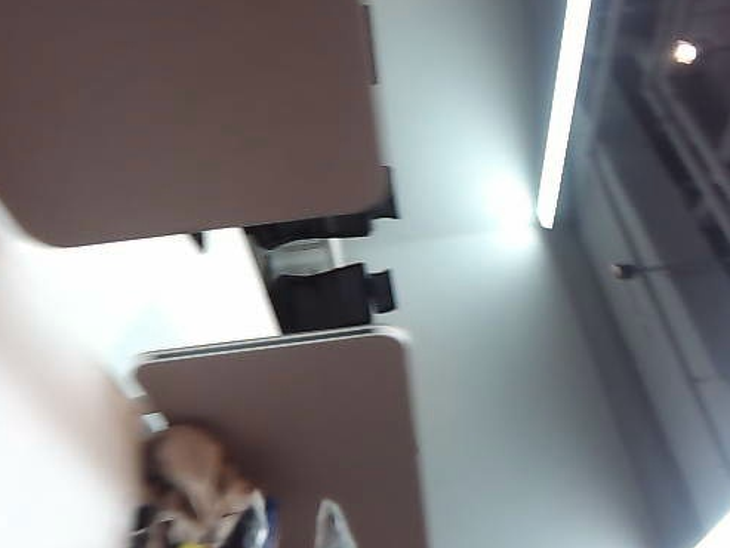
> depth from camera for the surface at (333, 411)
~858 mm
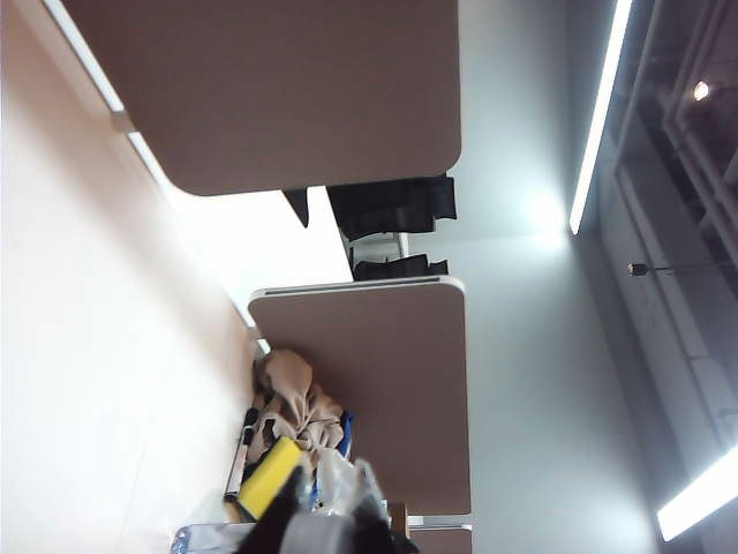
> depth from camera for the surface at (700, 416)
~4193 mm
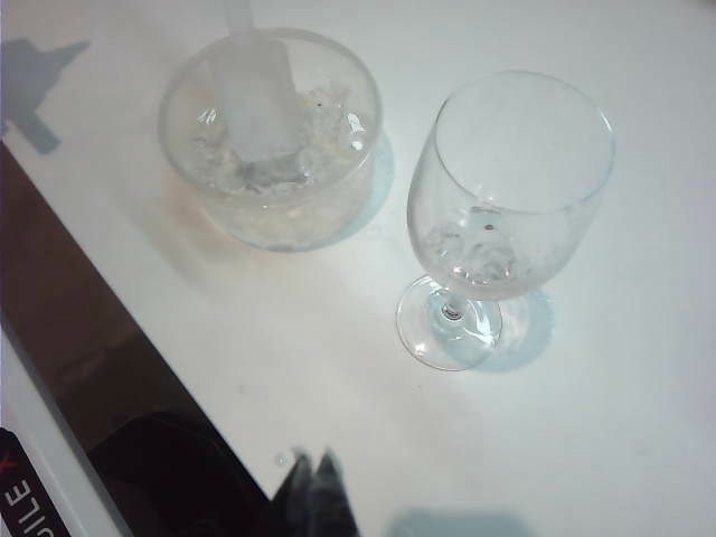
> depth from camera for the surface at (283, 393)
~351 mm
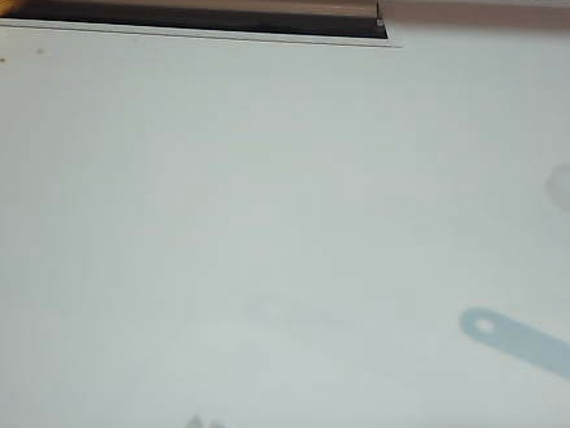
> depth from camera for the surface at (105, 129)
~389 mm
